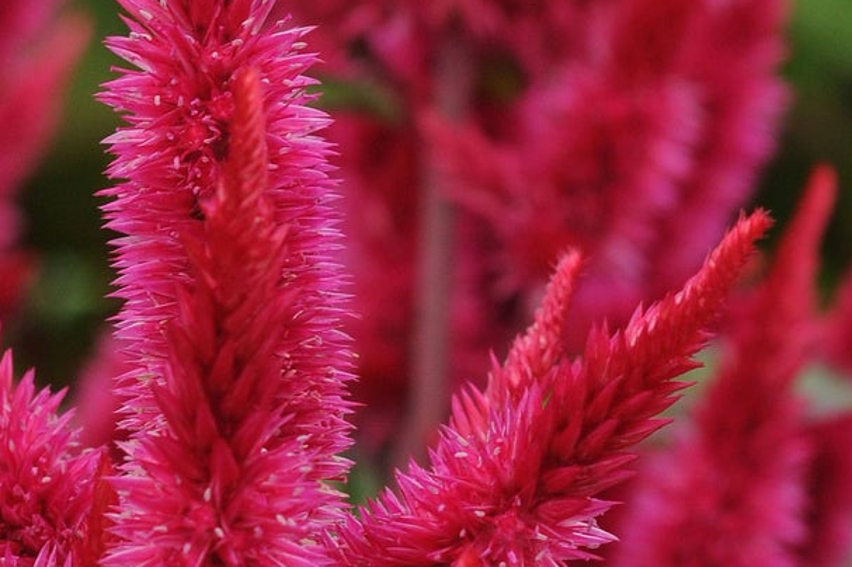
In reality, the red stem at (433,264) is 5 mm wide.
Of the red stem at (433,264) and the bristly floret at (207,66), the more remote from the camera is the red stem.
